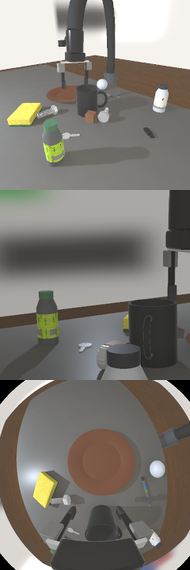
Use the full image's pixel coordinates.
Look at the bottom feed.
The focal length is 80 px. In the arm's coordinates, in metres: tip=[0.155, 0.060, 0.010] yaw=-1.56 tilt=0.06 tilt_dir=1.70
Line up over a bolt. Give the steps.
Bolt: at (60, 500)
Spot straight below the gripper: (97, 496)
Gap right in the picture: about -0.117 m
Gap up in the picture: about -0.011 m
Picture right, in the arm's axes = (cos(yaw), sin(yaw)) = (cos(-1.56), sin(-1.56)) = (0.011, -1.000)
Picture up, in the arm's axes = (-sin(yaw), cos(yaw)) = (1.000, 0.011)
Move = gap right * picture right + gap up * picture up = -0.117 * (0.011, -1.000) + (-0.011) * (1.000, 0.011) = (-0.012, 0.117) m
Goal = tip + move = (0.155, 0.060) + (-0.012, 0.117) = (0.143, 0.177) m
Distance to move = sqrt((-0.012)^2 + 0.117^2) = 0.118 m
Lined up to begin with (within 0.02 m)? 0.118 >= 0.02, so no
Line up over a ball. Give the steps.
Ball: at (157, 468)
Spot straight below the gripper: (97, 496)
Gap right in the picture: about 0.178 m
Gap up in the picture: about 0.092 m
Picture right, in the arm's axes = (cos(yaw), sin(yaw)) = (cos(-1.56), sin(-1.56)) = (0.011, -1.000)
Picture up, in the arm's axes = (-sin(yaw), cos(yaw)) = (1.000, 0.011)
Move = gap right * picture right + gap up * picture up = 0.178 * (0.011, -1.000) + 0.092 * (1.000, 0.011) = (0.094, -0.177) m
Goal = tip + move = (0.155, 0.060) + (0.094, -0.177) = (0.249, -0.117) m
Distance to move = sqrt(0.094^2 + (-0.177)^2) = 0.200 m
Lined up to begin with (within 0.02 m)? 0.200 >= 0.02, so no
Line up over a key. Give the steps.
Key: at (72, 530)
Spot straight below the gripper: (97, 496)
Gap right in the picture: about -0.104 m
Gap up in the picture: about -0.159 m
Picture right, in the arm's axes = (cos(yaw), sin(yaw)) = (cos(-1.56), sin(-1.56)) = (0.011, -1.000)
Picture up, in the arm's axes = (-sin(yaw), cos(yaw)) = (1.000, 0.011)
Move = gap right * picture right + gap up * picture up = -0.104 * (0.011, -1.000) + (-0.159) * (1.000, 0.011) = (-0.160, 0.102) m
Goal = tip + move = (0.155, 0.060) + (-0.160, 0.102) = (-0.005, 0.162) m
Distance to move = sqrt((-0.160)^2 + 0.102^2) = 0.190 m
Lined up to begin with (within 0.02 m)? 0.190 >= 0.02, so no
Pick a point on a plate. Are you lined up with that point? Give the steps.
Plate: at (101, 462)
Spot straight below the gripper: (97, 496)
Gap right in the picture: about 0.012 m
Gap up in the picture: about 0.108 m
Picture right, in the arm's axes = (cos(yaw), sin(yaw)) = (cos(-1.56), sin(-1.56)) = (0.011, -1.000)
Picture up, in the arm's axes = (-sin(yaw), cos(yaw)) = (1.000, 0.011)
Move = gap right * picture right + gap up * picture up = 0.012 * (0.011, -1.000) + 0.108 * (1.000, 0.011) = (0.108, -0.011) m
Goal = tip + move = (0.155, 0.060) + (0.108, -0.011) = (0.263, 0.049) m
Distance to move = sqrt(0.108^2 + (-0.011)^2) = 0.109 m
Lined up (within 0.02 m)? 0.109 >= 0.02, so no
